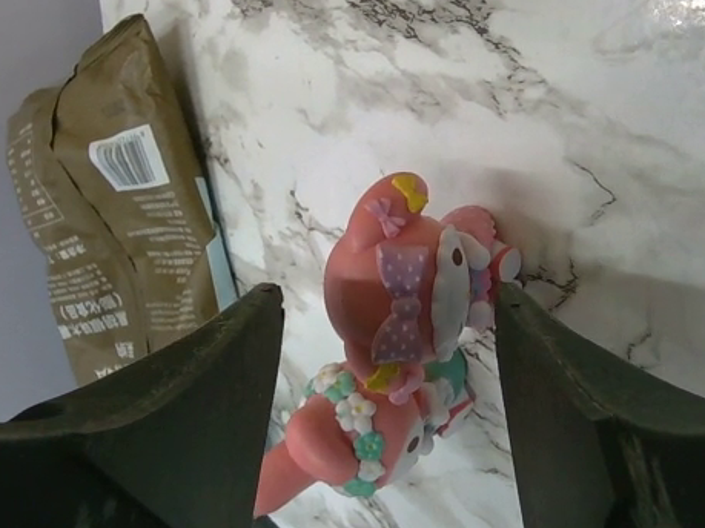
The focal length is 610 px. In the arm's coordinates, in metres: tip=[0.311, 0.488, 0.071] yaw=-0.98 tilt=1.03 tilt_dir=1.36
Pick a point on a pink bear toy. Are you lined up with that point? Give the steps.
Pink bear toy: at (412, 278)
Where the gripper would land if it went straight down: (386, 299)
Gap right in the image ~ 0.007 m
Gap up in the image ~ 0.007 m
Image right, in the arm's axes = (cos(yaw), sin(yaw)) = (cos(-0.98), sin(-0.98)) = (0.557, -0.830)
Image up, in the arm's axes = (-sin(yaw), cos(yaw)) = (0.830, 0.557)
Move = gap right * image right + gap up * image up = 0.007 * (0.557, -0.830) + 0.007 * (0.830, 0.557) = (0.010, -0.002) m
Goal = tip + move = (0.311, 0.488) + (0.010, -0.002) = (0.321, 0.486) m
Length of the move = sqrt(0.010**2 + (-0.002)**2) = 0.010 m
Lined up (within 0.02 m)? 0.010 < 0.02, so yes
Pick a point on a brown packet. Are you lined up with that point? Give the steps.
Brown packet: at (111, 189)
Where the gripper would land if it went straight down: (386, 299)
Gap right in the image ~ -0.262 m
Gap up in the image ~ -0.001 m
Image right, in the arm's axes = (cos(yaw), sin(yaw)) = (cos(-0.98), sin(-0.98)) = (0.557, -0.830)
Image up, in the arm's axes = (-sin(yaw), cos(yaw)) = (0.830, 0.557)
Move = gap right * image right + gap up * image up = -0.262 * (0.557, -0.830) + (-0.001) * (0.830, 0.557) = (-0.147, 0.217) m
Goal = tip + move = (0.311, 0.488) + (-0.147, 0.217) = (0.164, 0.705) m
Length of the move = sqrt((-0.147)**2 + 0.217**2) = 0.262 m
Lined up (within 0.02 m)? 0.262 >= 0.02, so no
